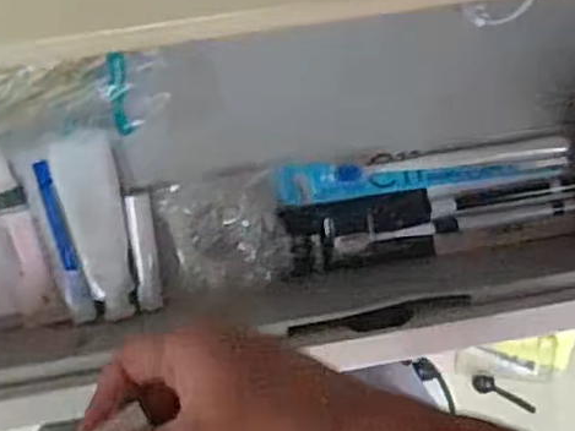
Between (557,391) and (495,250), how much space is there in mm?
767

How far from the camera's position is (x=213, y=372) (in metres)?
0.311

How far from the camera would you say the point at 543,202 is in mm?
549

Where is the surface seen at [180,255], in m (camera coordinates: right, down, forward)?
(-0.074, 0.027, 0.539)

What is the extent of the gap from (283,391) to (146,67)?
0.907ft

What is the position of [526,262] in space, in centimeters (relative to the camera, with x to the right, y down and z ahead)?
(17.6, 3.5, 54.9)

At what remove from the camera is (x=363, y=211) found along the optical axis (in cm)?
55.4

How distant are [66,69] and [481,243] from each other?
1.038 ft

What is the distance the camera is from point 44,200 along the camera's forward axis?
1.767 ft

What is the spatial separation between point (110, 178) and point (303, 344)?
17.8 centimetres

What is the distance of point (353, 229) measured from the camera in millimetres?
556

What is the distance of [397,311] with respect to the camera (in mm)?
499

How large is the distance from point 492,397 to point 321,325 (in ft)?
2.618

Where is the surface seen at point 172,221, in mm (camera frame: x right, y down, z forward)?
(-80, 3, 539)

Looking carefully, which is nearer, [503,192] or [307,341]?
[307,341]

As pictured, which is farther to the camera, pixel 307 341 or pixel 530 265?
pixel 530 265

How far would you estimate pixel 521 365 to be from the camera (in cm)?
120.2

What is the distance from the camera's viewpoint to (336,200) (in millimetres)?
546

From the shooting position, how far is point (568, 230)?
549mm

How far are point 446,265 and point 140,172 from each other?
23.1 cm

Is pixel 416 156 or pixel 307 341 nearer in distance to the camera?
pixel 307 341
